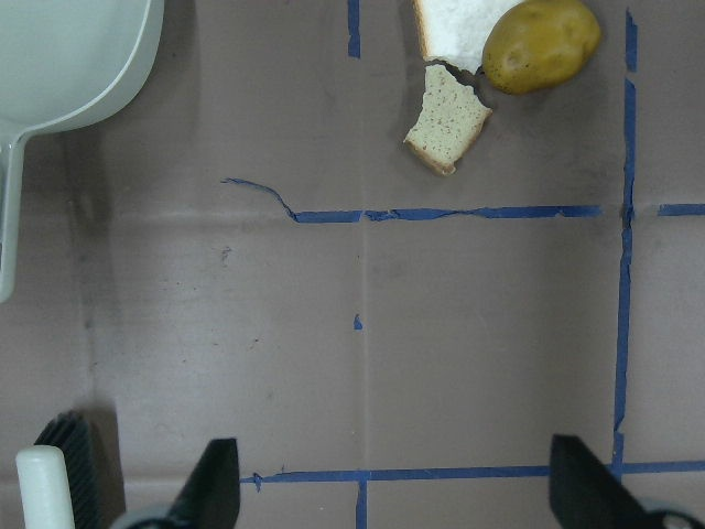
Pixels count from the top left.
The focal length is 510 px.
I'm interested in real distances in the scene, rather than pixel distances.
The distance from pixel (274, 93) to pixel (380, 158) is 106 mm.
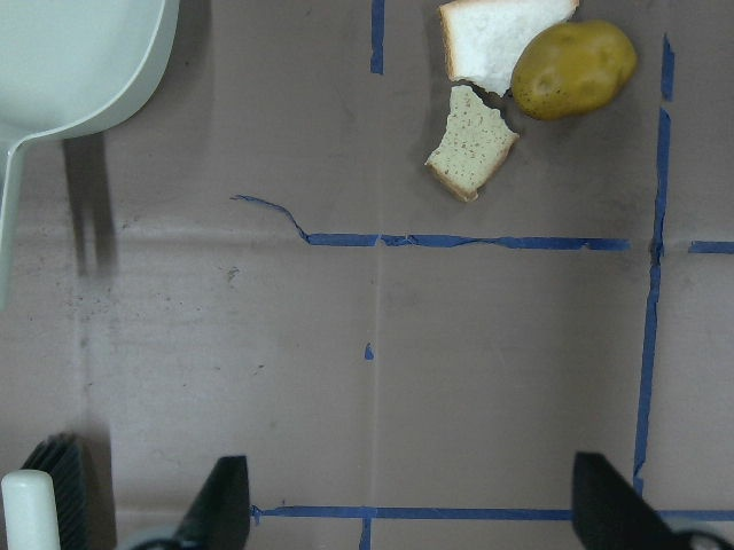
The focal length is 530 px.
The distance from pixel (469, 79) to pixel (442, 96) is 25 mm.
